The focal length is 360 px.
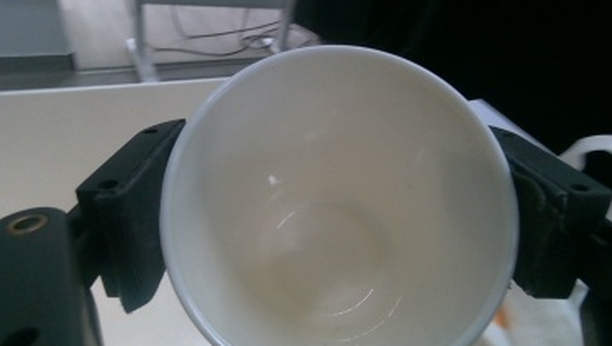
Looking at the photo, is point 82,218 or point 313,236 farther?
point 313,236

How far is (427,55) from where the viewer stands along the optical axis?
1499 mm

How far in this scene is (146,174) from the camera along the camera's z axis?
0.079 meters

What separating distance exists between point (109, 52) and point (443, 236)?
183.2 cm

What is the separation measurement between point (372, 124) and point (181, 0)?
1.743 m

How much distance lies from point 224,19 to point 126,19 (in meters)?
0.551

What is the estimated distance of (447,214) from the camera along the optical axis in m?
0.100

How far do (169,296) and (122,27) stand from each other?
1.904 metres

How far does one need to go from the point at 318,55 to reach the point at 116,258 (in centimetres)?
6.9

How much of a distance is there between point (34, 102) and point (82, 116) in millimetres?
25

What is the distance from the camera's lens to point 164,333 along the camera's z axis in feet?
0.805

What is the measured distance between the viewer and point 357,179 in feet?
0.400

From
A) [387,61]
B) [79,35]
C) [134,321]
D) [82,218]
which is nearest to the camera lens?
[82,218]

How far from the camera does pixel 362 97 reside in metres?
0.105

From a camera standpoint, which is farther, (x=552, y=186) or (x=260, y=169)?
(x=260, y=169)

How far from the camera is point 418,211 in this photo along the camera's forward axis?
0.353 feet

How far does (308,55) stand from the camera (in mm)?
98

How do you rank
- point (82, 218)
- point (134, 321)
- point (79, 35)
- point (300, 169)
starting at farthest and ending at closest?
point (79, 35), point (134, 321), point (300, 169), point (82, 218)

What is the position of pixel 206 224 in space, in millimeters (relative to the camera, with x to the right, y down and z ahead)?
(-27, 14, 98)

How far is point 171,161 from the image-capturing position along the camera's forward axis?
8.6 centimetres

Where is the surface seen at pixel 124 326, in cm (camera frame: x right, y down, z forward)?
(-12.2, 10.4, 24.0)

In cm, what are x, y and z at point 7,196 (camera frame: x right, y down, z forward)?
(-18.6, 1.5, 22.1)

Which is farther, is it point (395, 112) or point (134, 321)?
point (134, 321)
